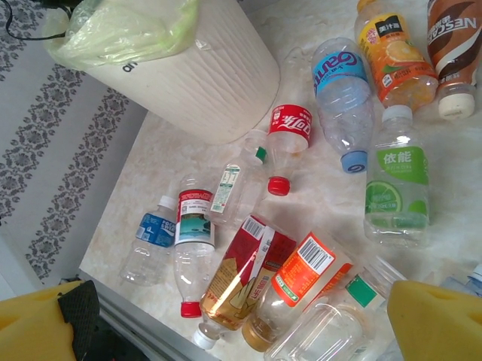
1. What 3D move in camera directions (left/right, up/down, forward/back) takes the green label at pixel (405, 163) to the position of the barcode at pixel (312, 252)? Report lengths in cm.
9.1 left, 9.4 down and 1.7 forward
2. In the image, should the barcode move up or down to reach the red label at pixel (291, 118)?
up
3. Quick one: the barcode wider than 1 centimeter?
Yes.
